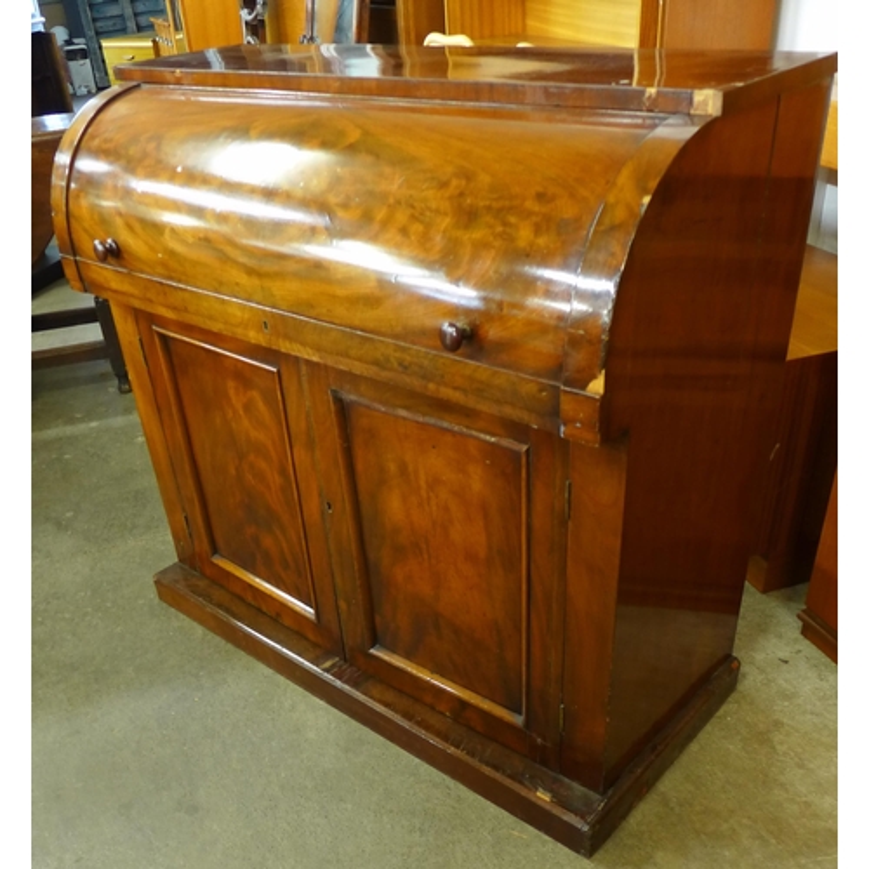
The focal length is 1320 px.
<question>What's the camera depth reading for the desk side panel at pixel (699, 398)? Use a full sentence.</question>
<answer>Relative to the camera, the desk side panel at pixel (699, 398) sits at a depth of 2.00 metres.</answer>
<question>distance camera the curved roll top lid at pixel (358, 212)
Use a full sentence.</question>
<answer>The range from the camera to the curved roll top lid at pixel (358, 212) is 1.94 metres.</answer>
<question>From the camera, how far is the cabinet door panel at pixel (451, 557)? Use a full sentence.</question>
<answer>The cabinet door panel at pixel (451, 557) sits 2.16 metres from the camera.</answer>
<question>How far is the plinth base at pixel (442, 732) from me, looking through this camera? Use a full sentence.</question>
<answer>Seen from the camera, the plinth base at pixel (442, 732) lies at a depth of 2.34 metres.</answer>
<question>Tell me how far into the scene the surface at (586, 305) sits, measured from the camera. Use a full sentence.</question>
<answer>The surface at (586, 305) appears at a camera distance of 1.71 metres.</answer>
